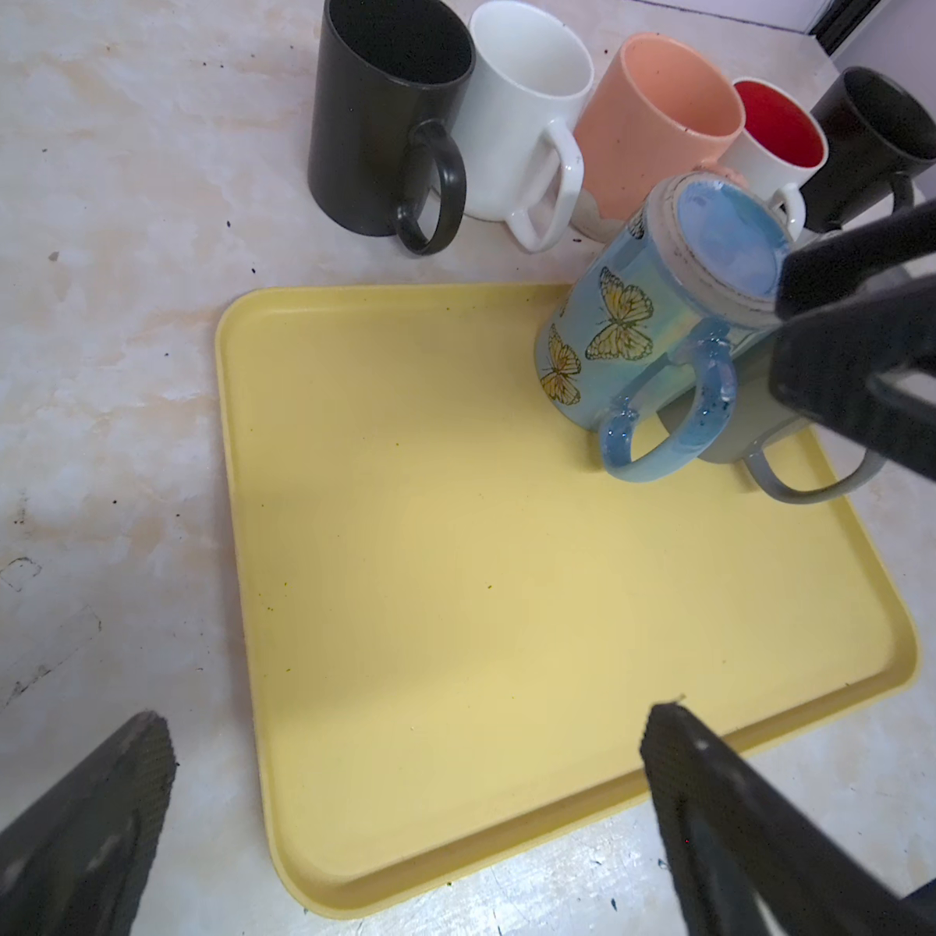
How wide does the hand have to open to take the blue butterfly mug at <664, 310> in centimeters?

8.5

Which one is less deep in the scene, the matte black ceramic mug at <883, 134> or the yellow tray?

yellow tray

What's the camera's distance to the blue butterfly mug at <664, 310> in centimeters?

23.7

From the yellow tray at <483, 596>, how far is the matte black ceramic mug at <883, 134> in centimeters?

44.8

